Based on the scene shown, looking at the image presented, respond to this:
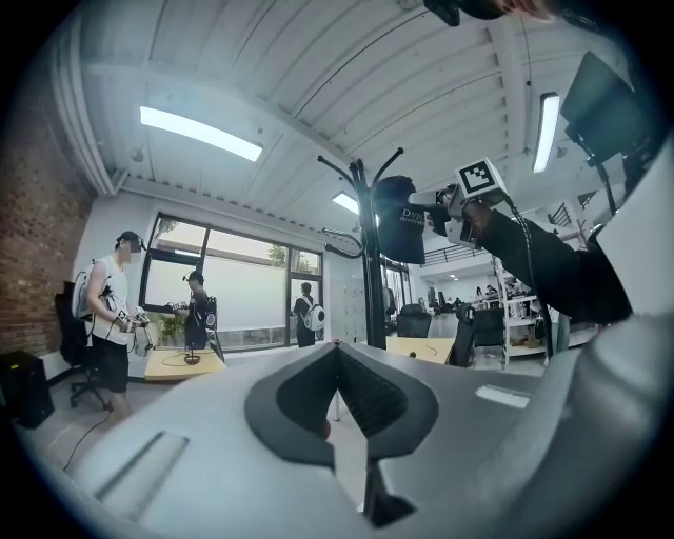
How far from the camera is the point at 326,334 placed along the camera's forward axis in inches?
138.66

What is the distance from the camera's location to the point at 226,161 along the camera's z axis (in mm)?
1528

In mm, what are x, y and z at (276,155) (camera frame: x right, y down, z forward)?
(-712, -1336, 1574)

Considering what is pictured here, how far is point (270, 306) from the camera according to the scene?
9.740 feet

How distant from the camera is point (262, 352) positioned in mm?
2538

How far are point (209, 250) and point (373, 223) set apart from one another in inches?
118.53

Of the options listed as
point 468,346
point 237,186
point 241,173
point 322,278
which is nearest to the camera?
point 468,346

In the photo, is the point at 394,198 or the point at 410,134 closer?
the point at 394,198

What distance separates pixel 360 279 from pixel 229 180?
10.783 feet

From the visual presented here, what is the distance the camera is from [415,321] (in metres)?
1.898

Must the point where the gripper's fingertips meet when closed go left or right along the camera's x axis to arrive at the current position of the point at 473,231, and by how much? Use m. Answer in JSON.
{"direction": "right", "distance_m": 0.241}

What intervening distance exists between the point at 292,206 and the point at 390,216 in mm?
2632

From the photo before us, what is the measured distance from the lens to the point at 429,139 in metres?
1.341

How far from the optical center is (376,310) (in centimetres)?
41.2

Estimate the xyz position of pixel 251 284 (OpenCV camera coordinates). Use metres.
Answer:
(-1.628, 0.308, 2.798)

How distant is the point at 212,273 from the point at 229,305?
64.1 cm

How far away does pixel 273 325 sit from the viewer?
9.629 feet

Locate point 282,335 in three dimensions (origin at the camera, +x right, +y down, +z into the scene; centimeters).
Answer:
(-111.1, 137.0, 302.8)

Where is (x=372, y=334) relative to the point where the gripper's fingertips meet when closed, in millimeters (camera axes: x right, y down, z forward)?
(86, 123, 293)

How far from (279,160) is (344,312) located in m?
2.887

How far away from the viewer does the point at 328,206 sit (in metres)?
2.679

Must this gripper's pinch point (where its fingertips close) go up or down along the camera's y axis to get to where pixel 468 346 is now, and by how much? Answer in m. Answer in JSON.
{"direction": "down", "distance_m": 0.557}

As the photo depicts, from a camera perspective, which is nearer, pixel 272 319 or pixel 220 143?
pixel 220 143

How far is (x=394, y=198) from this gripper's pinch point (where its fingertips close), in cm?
36.6

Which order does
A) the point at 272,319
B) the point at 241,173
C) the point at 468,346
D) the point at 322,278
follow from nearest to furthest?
the point at 468,346 < the point at 241,173 < the point at 272,319 < the point at 322,278

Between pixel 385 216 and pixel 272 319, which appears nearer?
pixel 385 216

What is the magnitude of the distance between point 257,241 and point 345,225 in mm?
1885
